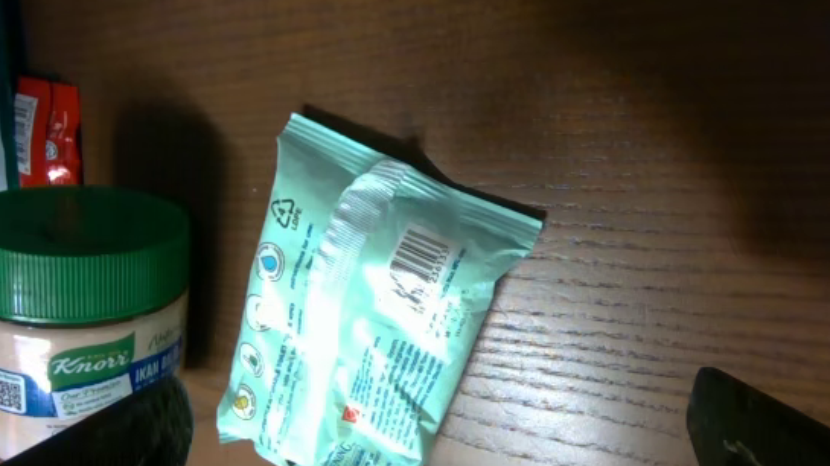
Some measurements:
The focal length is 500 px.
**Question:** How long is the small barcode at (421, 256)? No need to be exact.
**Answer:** approximately 21 mm

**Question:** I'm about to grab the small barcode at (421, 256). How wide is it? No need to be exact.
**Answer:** approximately 14 mm

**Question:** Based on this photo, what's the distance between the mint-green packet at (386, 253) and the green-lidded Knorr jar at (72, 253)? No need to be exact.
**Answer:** approximately 94 mm

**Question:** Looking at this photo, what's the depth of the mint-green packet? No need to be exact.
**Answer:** approximately 142 mm

